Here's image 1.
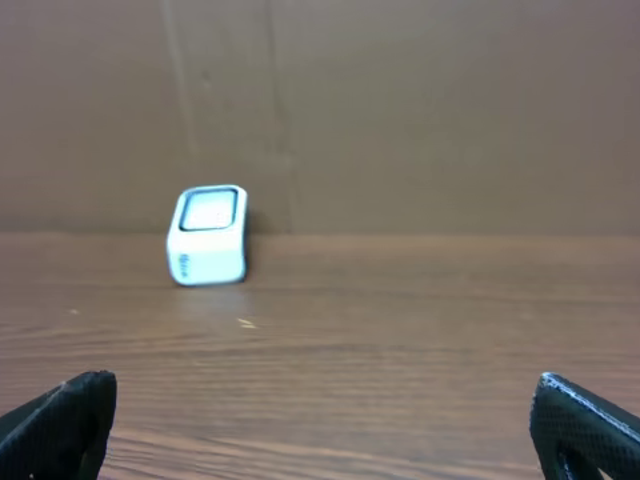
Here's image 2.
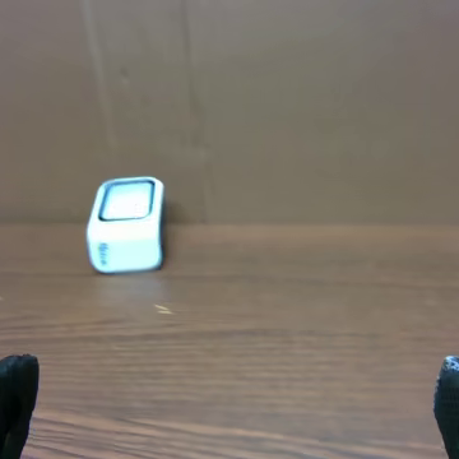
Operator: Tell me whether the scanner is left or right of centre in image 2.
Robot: left
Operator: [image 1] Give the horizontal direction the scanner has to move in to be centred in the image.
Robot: right
